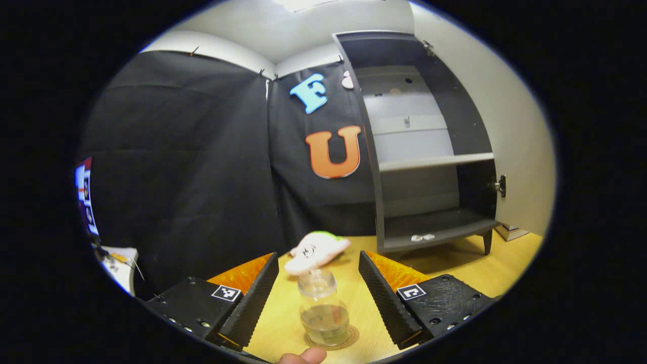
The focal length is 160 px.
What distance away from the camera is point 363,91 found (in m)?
0.568

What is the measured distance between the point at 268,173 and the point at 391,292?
2.889ft

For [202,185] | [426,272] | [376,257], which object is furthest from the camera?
[202,185]

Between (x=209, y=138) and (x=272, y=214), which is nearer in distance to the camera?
(x=209, y=138)

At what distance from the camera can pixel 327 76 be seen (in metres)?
0.827

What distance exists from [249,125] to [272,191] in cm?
45.5

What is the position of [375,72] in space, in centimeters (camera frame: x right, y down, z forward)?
(25.0, -59.3, 55.1)

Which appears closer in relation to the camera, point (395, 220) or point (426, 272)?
point (426, 272)

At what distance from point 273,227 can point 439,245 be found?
81.1 centimetres

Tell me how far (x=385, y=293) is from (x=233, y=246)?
823mm

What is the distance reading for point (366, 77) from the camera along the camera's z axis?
565 millimetres

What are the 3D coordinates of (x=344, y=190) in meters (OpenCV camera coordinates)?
(0.103, 0.034, 0.743)

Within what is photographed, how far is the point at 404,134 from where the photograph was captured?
0.512 m

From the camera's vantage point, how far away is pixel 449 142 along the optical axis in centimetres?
45.7

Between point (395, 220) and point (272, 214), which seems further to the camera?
point (272, 214)

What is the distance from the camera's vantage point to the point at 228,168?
0.705 meters

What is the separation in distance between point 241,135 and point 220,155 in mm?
179

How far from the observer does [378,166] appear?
0.974ft

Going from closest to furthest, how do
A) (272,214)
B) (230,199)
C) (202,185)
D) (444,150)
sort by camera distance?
(444,150) → (202,185) → (230,199) → (272,214)

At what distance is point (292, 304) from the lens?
0.277m

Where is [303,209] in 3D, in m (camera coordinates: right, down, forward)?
(-0.102, 0.149, 0.845)

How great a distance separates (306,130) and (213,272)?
1.006 m

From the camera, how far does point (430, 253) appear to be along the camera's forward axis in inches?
16.06
